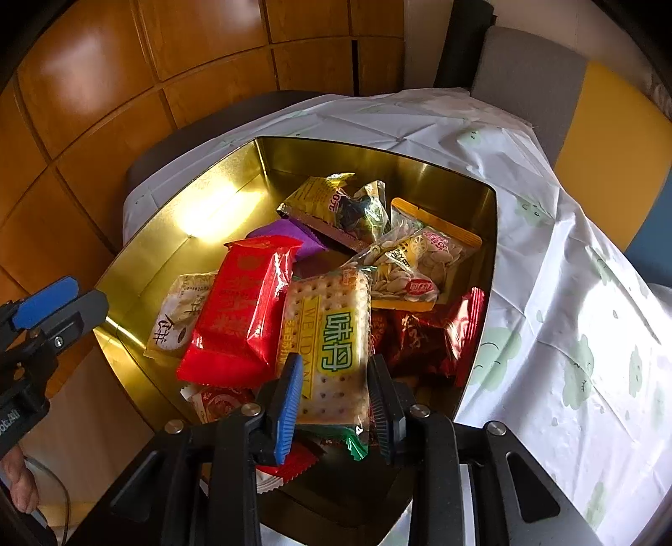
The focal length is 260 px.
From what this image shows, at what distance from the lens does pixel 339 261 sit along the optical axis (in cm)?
21.0

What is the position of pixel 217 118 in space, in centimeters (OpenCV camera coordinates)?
(-31.0, -46.5, 52.0)

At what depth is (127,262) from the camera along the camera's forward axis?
186 mm

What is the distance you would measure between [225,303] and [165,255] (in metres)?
0.143

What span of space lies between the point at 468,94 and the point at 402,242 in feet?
2.974

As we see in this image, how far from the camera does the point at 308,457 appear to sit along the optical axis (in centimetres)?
10.9

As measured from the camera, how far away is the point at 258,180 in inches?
11.54

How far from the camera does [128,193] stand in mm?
370

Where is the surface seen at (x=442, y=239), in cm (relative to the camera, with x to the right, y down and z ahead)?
(7.4, -3.7, 16.3)

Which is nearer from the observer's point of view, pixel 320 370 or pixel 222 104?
pixel 320 370

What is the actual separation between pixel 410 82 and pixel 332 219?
4.498 feet

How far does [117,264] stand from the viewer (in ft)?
0.577

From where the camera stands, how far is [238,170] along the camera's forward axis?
0.269 m

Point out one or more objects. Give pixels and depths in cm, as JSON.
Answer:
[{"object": "seed packet", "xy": [416, 261], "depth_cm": 16.3}, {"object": "gold tin", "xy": [168, 235], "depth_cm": 22.3}, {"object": "white tablecloth", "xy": [546, 294], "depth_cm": 17.9}, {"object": "red packet", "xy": [244, 311], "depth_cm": 14.5}, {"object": "cracker packet", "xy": [332, 311], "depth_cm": 13.9}, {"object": "purple packet", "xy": [306, 240], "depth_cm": 19.6}]

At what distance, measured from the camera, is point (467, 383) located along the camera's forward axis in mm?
100

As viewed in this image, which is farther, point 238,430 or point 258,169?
point 258,169

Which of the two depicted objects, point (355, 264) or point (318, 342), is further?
point (355, 264)

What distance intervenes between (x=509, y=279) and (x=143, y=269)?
0.343 m
